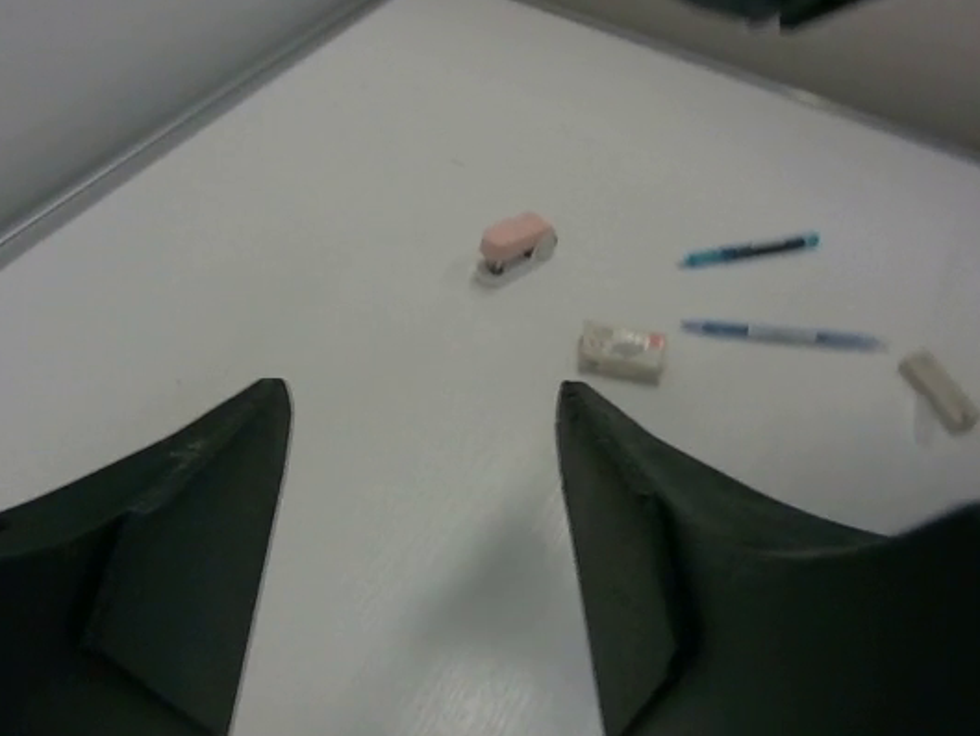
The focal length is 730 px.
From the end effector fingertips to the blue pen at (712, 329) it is 40.9 cm.
